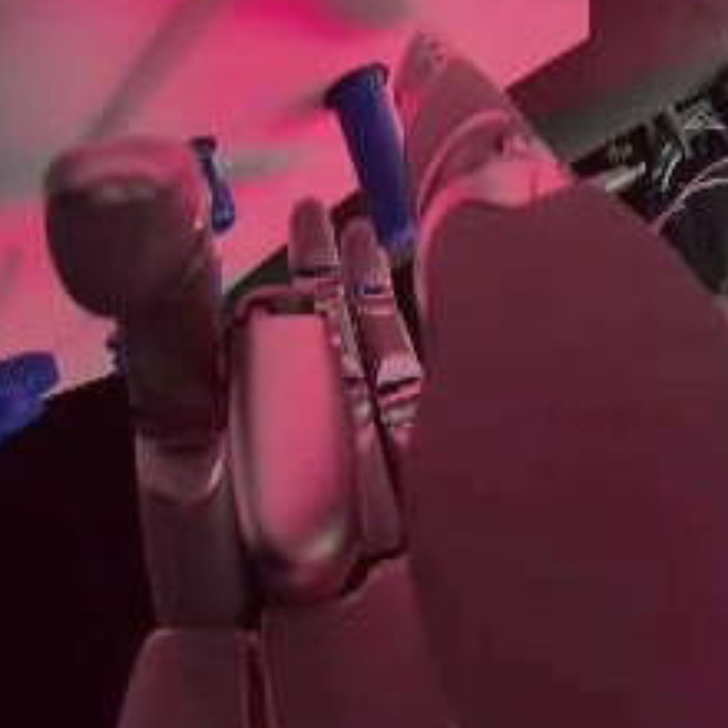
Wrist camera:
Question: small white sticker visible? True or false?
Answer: false

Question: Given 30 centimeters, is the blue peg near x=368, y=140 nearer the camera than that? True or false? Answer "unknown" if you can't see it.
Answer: true

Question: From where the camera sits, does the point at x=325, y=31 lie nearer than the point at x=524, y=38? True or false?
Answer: true

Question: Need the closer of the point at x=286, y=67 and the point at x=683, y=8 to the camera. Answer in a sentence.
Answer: The point at x=286, y=67 is nearer.

